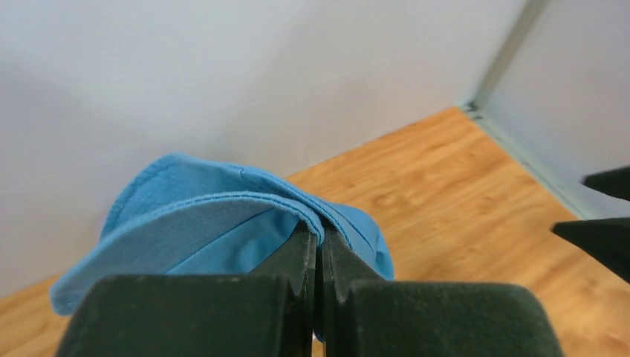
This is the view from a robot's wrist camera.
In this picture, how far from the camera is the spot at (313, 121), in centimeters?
About 62.8cm from the camera.
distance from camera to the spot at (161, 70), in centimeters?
Its depth is about 39.9cm.
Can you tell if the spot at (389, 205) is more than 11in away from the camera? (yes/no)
Yes.
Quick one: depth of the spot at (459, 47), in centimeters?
Depth: 68.6cm.
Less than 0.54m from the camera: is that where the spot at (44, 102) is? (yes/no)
Yes.
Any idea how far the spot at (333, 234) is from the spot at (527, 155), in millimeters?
Best guess: 906mm.
